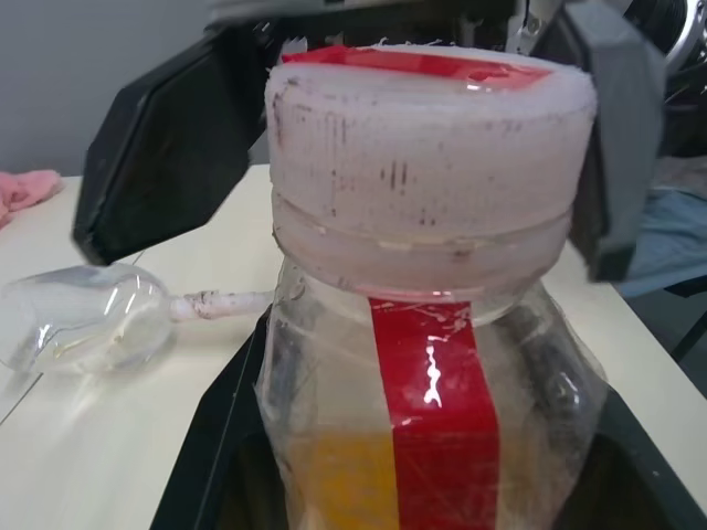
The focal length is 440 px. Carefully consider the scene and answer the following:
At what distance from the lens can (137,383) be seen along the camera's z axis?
10.49 inches

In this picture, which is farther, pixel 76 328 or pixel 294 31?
pixel 76 328

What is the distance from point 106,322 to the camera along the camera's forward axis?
0.27 m

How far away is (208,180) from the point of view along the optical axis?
0.276ft

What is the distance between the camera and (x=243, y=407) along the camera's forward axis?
0.06m

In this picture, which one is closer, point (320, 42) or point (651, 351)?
point (320, 42)

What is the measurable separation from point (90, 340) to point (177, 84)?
0.25 m

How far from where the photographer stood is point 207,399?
6.6 centimetres

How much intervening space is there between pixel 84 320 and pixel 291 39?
24.5 centimetres

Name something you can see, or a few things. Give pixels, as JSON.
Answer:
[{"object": "wine glass", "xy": [83, 318]}]

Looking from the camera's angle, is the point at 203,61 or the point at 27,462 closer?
the point at 203,61

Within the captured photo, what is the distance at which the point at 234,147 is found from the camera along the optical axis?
0.09 m

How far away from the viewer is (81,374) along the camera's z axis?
0.28 meters

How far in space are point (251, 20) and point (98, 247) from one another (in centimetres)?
6.1

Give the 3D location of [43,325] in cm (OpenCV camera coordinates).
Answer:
(-19.3, 3.5, 27.0)

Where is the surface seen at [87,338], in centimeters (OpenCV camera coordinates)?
(-16.5, 4.3, 26.9)

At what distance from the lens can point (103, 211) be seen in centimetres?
6.2
